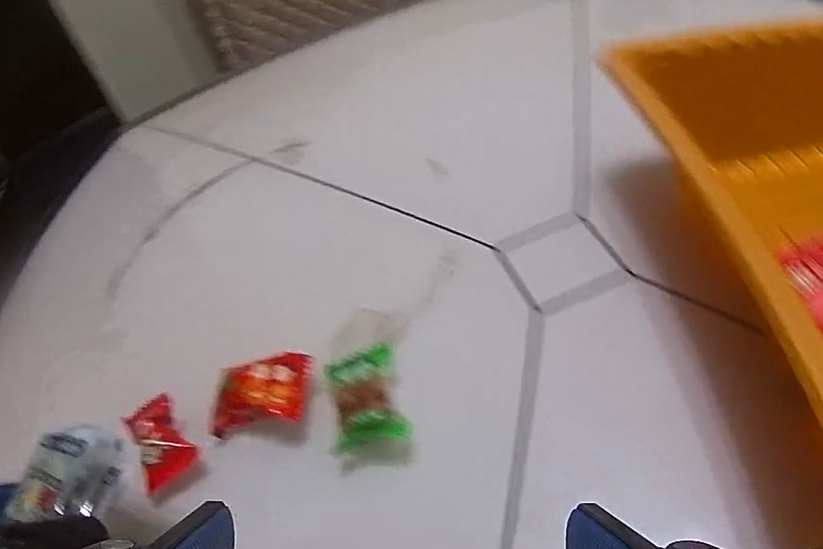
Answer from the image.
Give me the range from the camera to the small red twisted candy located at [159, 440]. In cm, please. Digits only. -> 25.3
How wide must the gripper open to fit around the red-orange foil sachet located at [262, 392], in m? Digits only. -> 0.025
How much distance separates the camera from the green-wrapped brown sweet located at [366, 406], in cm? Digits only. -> 23.7
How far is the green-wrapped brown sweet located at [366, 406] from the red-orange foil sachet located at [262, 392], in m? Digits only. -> 0.045
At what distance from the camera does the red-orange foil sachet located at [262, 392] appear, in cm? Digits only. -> 25.1
